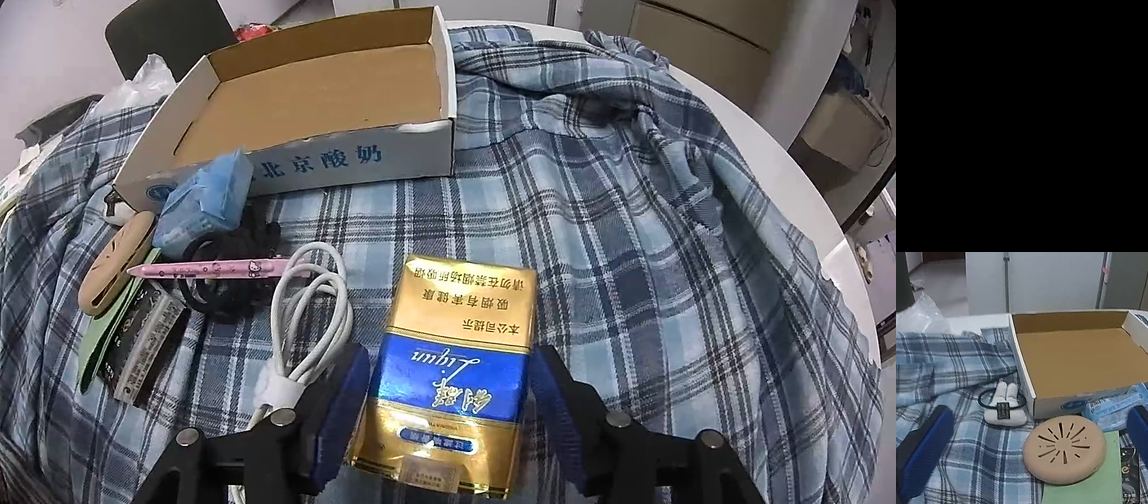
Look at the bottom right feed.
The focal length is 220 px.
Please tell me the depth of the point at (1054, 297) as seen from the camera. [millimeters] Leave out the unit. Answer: 1417
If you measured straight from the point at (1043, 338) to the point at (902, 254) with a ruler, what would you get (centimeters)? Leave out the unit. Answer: 83.7
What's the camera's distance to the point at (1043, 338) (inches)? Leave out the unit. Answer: 14.8
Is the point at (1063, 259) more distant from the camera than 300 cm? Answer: no
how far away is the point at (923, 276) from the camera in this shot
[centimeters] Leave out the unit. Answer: 290.7
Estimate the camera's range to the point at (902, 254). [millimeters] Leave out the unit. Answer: 773
